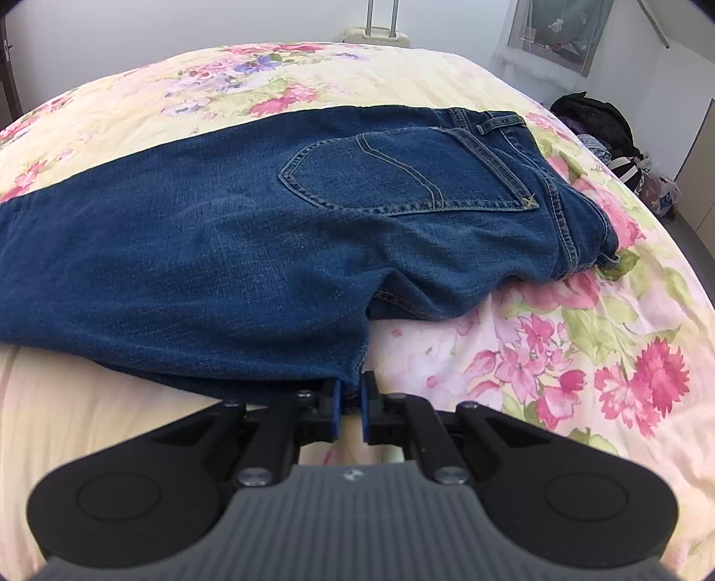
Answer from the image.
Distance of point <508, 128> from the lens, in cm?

28.9 centimeters.

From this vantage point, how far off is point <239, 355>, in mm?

149 millimeters.

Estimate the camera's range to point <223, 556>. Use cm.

3.5 centimeters.

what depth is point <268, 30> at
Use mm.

1408 millimeters.

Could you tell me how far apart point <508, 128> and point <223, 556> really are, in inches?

14.9 inches.

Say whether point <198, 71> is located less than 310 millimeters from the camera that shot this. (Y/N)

N.

